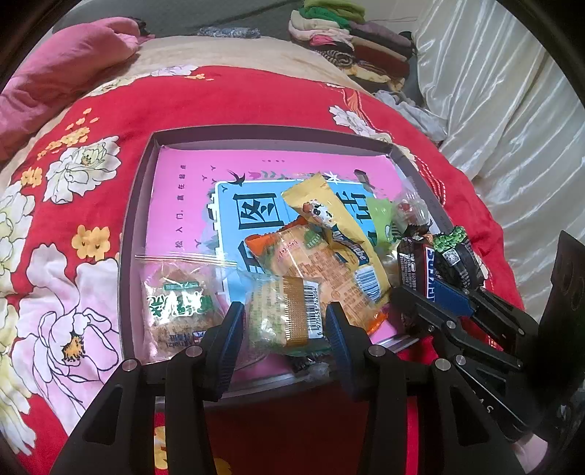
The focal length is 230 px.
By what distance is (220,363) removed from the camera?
74 mm

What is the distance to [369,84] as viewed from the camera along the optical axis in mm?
1202

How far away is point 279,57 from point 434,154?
0.693 meters

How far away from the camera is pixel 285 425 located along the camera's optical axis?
106mm

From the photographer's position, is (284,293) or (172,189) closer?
(284,293)

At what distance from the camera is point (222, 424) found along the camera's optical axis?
0.096m

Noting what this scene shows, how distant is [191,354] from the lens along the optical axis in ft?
0.241

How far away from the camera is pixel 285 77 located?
0.420m

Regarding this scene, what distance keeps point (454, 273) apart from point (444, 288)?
0.026m

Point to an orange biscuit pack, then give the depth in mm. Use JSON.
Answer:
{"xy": [314, 263], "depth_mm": 145}

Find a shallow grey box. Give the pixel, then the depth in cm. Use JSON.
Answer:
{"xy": [128, 237], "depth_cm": 12.1}

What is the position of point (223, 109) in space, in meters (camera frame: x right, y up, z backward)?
(-0.094, 0.206, -0.273)

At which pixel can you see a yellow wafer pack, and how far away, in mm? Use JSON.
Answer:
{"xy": [329, 223], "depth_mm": 146}

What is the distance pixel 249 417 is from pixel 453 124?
1.723m

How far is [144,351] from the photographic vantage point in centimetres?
9.9

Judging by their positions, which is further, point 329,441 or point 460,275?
point 460,275

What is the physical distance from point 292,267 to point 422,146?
429mm

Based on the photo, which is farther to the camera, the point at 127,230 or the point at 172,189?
the point at 172,189

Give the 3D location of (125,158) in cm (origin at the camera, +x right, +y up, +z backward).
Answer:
(-17.1, 9.7, -17.8)

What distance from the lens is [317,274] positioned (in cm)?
14.1
